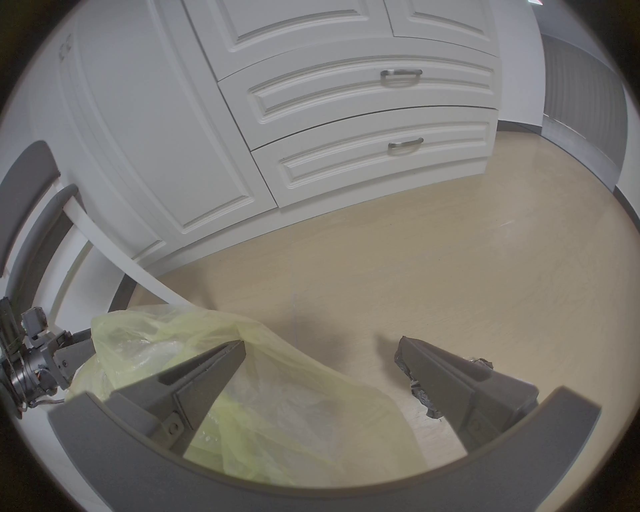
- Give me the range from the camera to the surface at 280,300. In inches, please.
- Roughly 16 in.
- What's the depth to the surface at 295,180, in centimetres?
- Roughly 44 cm.
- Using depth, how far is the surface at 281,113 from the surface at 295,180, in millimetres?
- Roughly 173 mm.
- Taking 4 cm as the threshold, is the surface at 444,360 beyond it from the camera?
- Yes.
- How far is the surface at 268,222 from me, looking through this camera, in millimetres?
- Roughly 547 mm.
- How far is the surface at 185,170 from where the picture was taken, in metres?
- Roughly 0.36 m.
